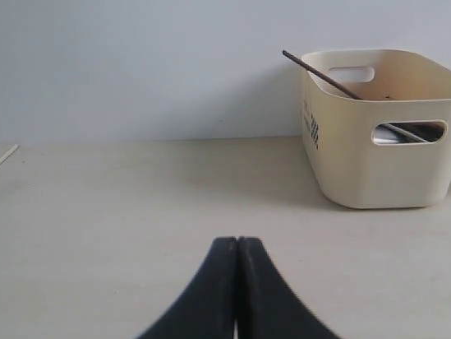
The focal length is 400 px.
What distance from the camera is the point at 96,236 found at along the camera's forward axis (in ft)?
1.578

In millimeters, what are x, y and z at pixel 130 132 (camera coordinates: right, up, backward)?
(-163, 65, -701)

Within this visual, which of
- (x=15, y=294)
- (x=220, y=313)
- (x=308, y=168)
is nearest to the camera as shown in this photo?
(x=220, y=313)

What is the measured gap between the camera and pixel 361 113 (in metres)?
0.431

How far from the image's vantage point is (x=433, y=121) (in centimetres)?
46.5

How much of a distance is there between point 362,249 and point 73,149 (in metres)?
0.495

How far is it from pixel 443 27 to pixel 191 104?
410 mm

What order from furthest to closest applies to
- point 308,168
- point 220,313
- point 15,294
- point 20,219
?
point 308,168 → point 20,219 → point 15,294 → point 220,313

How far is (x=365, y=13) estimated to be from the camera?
0.600m

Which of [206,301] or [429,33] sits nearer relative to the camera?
[206,301]

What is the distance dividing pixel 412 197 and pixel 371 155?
0.085m

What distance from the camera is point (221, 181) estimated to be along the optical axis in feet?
1.894

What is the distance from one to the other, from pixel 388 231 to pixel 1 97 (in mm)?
617

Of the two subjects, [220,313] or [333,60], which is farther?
[333,60]

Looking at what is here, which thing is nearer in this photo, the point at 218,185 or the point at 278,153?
the point at 218,185

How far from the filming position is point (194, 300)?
0.082m

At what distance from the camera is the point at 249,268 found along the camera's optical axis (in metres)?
0.096

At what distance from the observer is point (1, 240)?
48.3cm

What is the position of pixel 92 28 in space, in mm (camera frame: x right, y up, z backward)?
(-200, 211, -613)

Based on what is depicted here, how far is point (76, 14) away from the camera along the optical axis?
603 millimetres

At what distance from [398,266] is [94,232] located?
13.34 inches

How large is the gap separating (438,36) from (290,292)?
0.659 m

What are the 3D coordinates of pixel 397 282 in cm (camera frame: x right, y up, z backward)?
(16.5, -10.8, -38.8)
